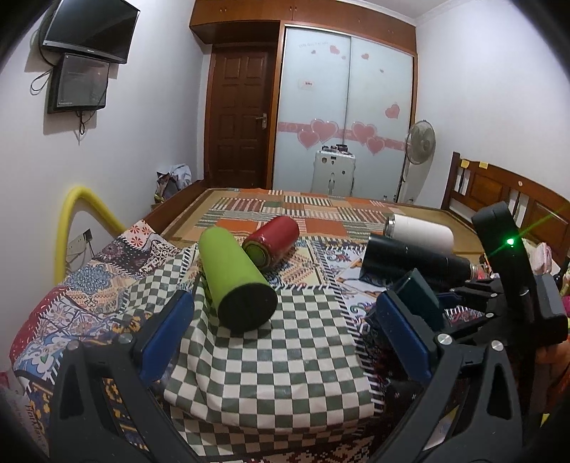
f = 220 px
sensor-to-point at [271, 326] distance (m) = 0.23
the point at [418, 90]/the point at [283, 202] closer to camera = point at [283, 202]
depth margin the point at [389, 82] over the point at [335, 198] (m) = 0.40
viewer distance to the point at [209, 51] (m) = 2.03
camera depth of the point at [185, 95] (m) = 1.92
